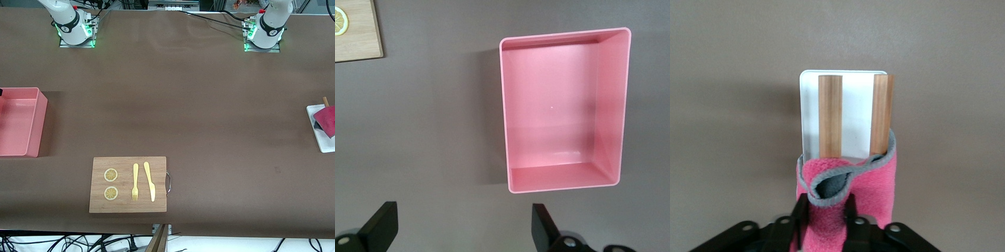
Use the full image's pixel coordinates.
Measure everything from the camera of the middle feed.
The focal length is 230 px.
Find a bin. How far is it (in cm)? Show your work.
Position in the image: (563, 180)
Opposite edges: (504, 115), (625, 107)
Apparent span = sqrt((625 - 504)^2 + (115 - 107)^2) = 121 px
Actual span ≈ 25.5 cm
Depth = focal length * actual span / apparent span = 230 * 25.5 / 121 = 48.5 cm
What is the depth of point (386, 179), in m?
0.605
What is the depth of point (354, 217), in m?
0.637
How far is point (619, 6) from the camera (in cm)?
49.4
